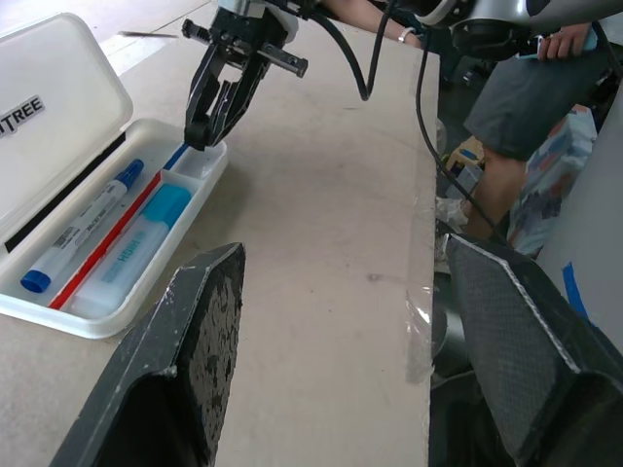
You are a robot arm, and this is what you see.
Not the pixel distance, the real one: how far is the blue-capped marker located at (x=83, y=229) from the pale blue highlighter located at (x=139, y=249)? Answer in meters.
Around 0.043 meters.

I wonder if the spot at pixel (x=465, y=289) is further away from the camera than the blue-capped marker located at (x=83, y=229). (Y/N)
N.

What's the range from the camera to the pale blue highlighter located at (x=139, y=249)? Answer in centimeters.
Around 25.1 centimeters.

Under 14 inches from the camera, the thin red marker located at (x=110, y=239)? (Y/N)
Y.

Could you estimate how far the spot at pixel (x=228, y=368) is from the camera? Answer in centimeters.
Around 8.3 centimeters.

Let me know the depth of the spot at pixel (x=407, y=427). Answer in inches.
Around 8.5 inches.

